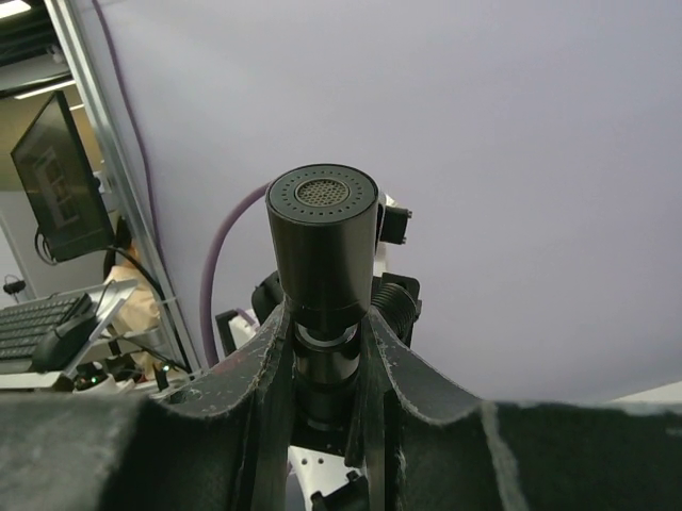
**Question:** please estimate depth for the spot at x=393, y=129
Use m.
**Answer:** 0.680m

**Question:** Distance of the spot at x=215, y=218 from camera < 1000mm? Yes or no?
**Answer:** yes

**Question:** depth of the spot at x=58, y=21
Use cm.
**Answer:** 63.9cm

